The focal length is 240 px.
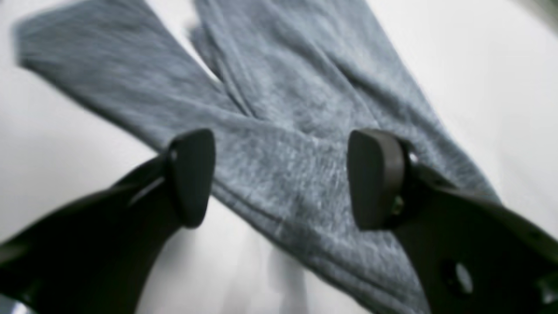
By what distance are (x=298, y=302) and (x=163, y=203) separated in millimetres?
134

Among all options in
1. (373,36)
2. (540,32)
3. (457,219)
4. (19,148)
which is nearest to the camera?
(457,219)

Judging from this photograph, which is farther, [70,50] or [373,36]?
[373,36]

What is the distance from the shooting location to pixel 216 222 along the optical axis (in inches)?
6.54

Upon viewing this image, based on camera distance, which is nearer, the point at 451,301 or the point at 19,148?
the point at 451,301

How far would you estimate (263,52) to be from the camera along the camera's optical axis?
192mm

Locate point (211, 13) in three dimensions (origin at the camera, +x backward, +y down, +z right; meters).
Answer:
(-0.204, -0.127, -0.063)

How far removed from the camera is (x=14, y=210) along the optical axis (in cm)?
14.5

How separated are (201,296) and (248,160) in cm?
9.6

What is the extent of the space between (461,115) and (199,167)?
260 mm

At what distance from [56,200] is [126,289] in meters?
0.140

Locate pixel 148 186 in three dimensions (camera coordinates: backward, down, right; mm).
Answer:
(-67, 8, -38)

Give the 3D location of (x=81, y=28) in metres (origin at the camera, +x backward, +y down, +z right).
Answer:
(-0.183, -0.103, -0.159)

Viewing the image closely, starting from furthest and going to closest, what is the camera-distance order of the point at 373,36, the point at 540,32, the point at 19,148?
1. the point at 540,32
2. the point at 373,36
3. the point at 19,148

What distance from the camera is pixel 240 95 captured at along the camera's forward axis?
0.186m

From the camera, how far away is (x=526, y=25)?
11.84 inches

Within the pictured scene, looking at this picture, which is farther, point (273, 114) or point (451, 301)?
point (273, 114)

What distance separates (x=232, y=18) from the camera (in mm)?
206

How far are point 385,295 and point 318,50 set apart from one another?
19.1cm

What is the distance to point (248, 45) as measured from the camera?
0.193 m

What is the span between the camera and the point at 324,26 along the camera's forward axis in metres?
0.207

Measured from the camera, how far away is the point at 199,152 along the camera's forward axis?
0.093m

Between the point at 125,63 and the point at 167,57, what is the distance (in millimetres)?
31
